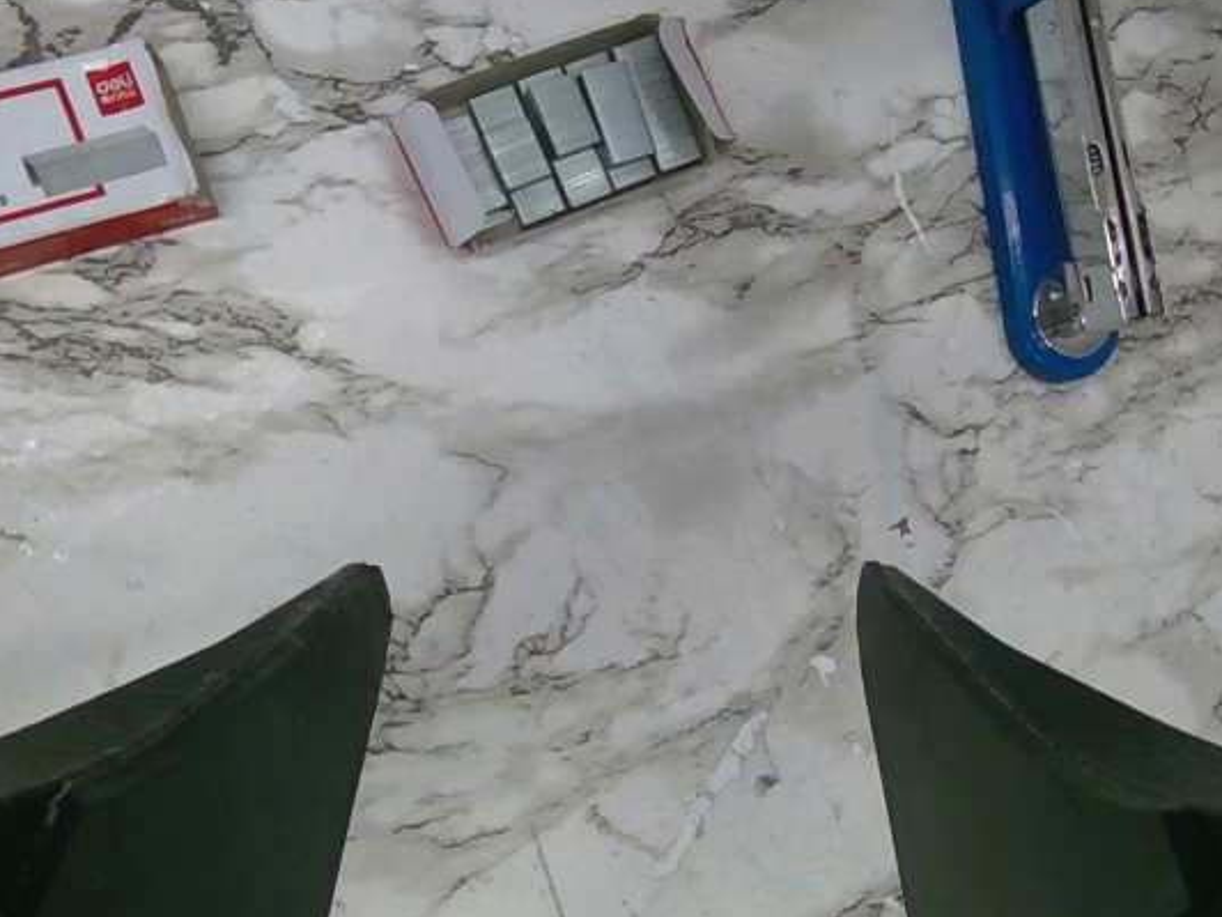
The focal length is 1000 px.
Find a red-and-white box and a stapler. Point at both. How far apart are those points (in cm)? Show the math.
Red-and-white box: pixel (26, 166), depth: about 21.6 cm
Stapler: pixel (1076, 276), depth: about 29.0 cm
Difference in the image plane: about 26.0 cm
Depth difference = 29.0 - 21.6 = 7.4 cm
Total distance = sqrt(difference in the image plane^2 + depth difference^2) = sqrt(26.0^2 + 7.4^2) = 27.0 cm
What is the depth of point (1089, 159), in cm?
27.3
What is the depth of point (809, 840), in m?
0.290
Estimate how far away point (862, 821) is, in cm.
29.4
